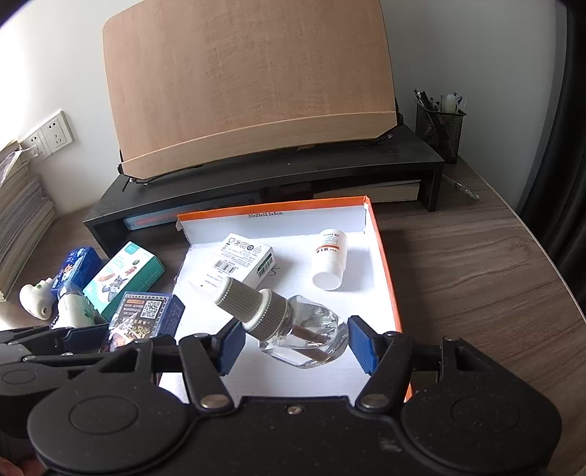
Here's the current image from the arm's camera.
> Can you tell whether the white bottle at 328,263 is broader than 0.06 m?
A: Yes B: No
B: No
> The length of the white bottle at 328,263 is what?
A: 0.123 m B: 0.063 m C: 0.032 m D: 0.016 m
B: 0.063 m
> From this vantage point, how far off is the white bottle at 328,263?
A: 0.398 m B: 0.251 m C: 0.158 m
B: 0.251 m
